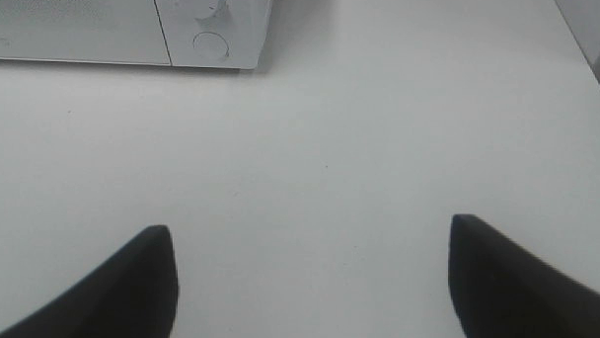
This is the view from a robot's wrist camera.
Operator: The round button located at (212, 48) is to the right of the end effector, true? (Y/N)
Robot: N
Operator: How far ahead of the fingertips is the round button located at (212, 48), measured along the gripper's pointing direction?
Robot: Approximately 40.1 cm
